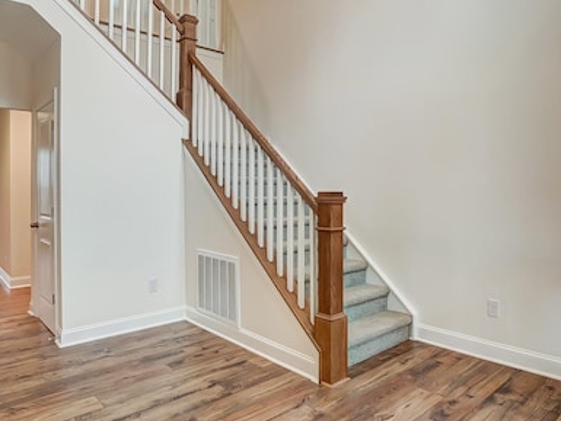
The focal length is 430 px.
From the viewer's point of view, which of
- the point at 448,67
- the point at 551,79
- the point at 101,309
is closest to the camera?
the point at 551,79

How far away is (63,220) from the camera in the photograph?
3.55m

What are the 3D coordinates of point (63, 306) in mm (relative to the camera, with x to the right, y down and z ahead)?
(-1687, 748, 3581)

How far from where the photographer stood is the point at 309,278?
3.08 metres

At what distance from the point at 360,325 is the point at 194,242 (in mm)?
1707

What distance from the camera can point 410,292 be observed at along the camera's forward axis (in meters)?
3.42

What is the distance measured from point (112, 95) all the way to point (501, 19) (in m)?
3.10

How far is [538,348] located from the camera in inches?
106

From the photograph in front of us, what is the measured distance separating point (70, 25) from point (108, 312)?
2.35 m

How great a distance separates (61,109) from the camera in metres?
3.51

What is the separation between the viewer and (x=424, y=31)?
126 inches

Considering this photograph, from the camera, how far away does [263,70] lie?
4.82 meters

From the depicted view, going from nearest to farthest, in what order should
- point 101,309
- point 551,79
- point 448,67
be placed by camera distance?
1. point 551,79
2. point 448,67
3. point 101,309

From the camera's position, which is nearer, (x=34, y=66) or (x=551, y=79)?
(x=551, y=79)

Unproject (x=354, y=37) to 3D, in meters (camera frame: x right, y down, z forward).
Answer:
(0.68, -1.57, 3.76)

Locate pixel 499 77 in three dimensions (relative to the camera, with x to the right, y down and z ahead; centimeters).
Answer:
(152, -92, 280)

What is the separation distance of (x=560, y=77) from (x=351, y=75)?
5.72 feet

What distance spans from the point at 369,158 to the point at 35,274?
3.36 m

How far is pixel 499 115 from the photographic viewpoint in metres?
2.81

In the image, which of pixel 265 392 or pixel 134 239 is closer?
pixel 265 392

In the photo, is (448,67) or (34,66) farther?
(34,66)

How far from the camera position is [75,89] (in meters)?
3.54

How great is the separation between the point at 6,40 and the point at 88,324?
2.60 meters
